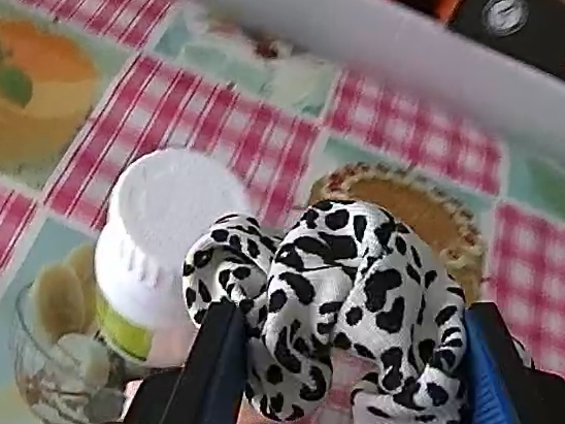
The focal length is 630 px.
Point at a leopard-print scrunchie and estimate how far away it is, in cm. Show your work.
Pixel: (346, 280)
Endpoints: (271, 418), (451, 278)
Span in the image = sqrt((451 - 271)**2 + (418 - 278)**2) = 228 px
Physical span ~ 4.4 cm
Depth = focal length * physical span / span in the image = 630 * 4.4 / 228 = 12.2 cm
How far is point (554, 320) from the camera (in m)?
0.359
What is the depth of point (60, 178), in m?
0.306
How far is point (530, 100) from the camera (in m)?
0.466
